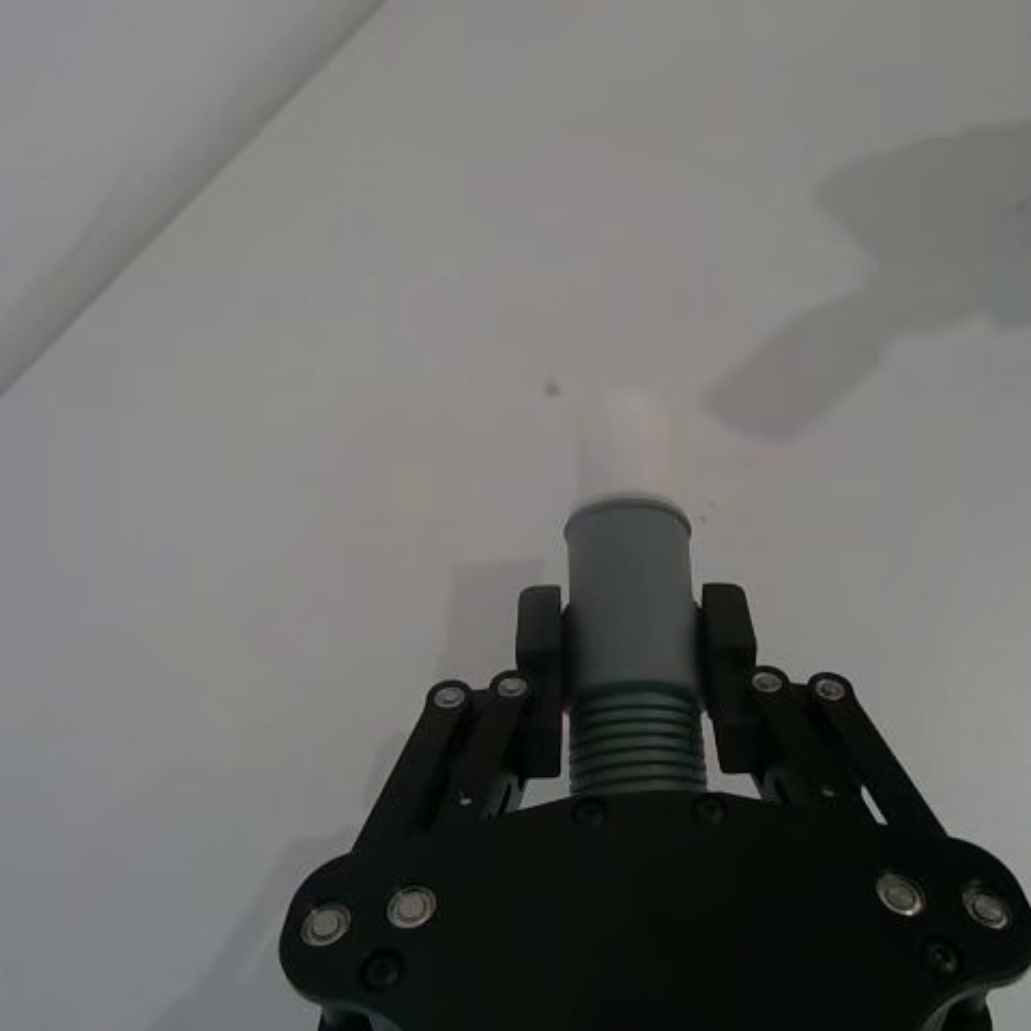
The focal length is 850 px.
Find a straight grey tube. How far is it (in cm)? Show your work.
Position in the image: (634, 617)
Endpoints: (571, 647), (695, 641)
Apparent size = √((695 − 571)² + (647 − 641)²) = 124 px
True size ≈ 2.2 cm
Depth = focal length × true size ÷ apparent size = 850 × 2.2 ÷ 124 = 15.1 cm
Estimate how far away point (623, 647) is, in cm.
14.8
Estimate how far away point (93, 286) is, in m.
0.32
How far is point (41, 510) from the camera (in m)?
0.26
